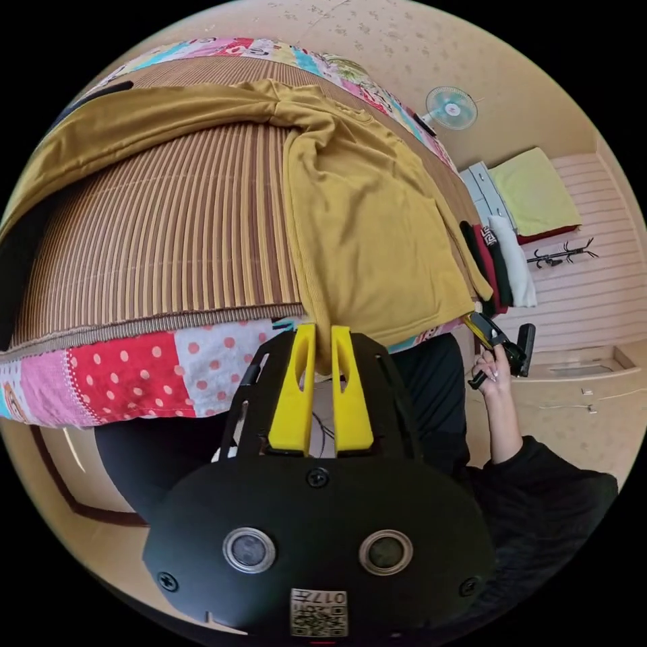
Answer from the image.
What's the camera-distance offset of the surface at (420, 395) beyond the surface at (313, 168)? around 0.218 m
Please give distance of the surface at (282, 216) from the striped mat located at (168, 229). around 0.114 m
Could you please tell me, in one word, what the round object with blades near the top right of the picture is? Fan
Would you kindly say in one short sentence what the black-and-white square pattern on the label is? It is a QR code.
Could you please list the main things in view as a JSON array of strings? ["yellow long-sleeved garment", "brown striped mat", "bed", "patchwork bedding", "electric fan", "folded clothes", "black gripper with yellow fingers", "person's hand"]
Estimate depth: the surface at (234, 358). around 0.151 m
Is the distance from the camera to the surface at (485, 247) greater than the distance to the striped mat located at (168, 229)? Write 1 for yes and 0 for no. 1
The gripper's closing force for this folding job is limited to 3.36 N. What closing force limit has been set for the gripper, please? 3.36 N
